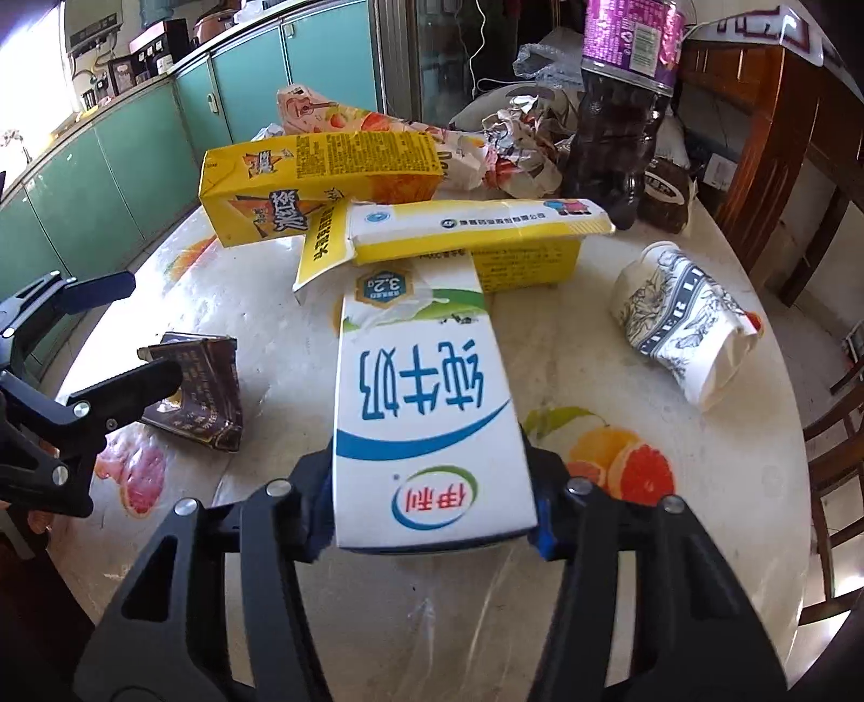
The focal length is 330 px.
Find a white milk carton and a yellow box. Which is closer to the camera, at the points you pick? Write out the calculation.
White milk carton: at (430, 468), depth ≈ 7.9 cm
Yellow box: at (268, 188), depth ≈ 13.5 cm
Depths: 7.9 < 13.5
Answer: white milk carton
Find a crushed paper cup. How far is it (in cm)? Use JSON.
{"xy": [673, 310], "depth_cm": 12.9}
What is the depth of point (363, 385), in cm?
9.4
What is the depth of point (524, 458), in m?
0.08
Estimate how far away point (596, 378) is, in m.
0.14
